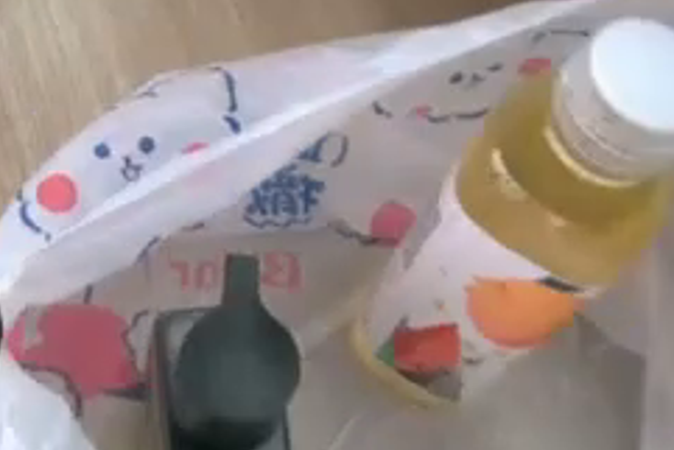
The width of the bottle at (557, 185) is 5.9 cm.
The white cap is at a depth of 23.4 cm.
